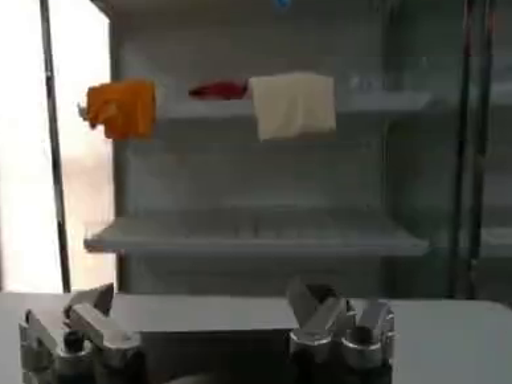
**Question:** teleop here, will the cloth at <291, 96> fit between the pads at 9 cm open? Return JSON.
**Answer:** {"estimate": false}

